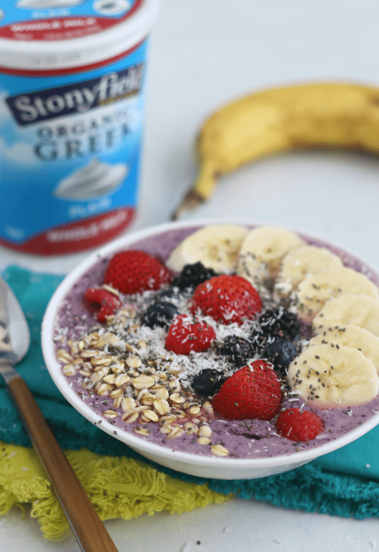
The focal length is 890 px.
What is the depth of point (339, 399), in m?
0.333
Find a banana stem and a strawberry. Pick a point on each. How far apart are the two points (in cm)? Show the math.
Banana stem: pixel (198, 190), depth ≈ 49.5 cm
Strawberry: pixel (226, 299), depth ≈ 36.0 cm
Difference in the image plane ≈ 5.8 cm
Depth difference = 49.5 - 36.0 = 13.5 cm
Total distance = √(difference in the image plane² + depth difference²) = √(5.8² + 13.5²) = 14.7 cm
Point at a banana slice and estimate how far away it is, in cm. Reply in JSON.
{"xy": [209, 248], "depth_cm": 40.0}
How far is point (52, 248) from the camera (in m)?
0.467
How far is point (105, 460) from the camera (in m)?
0.348
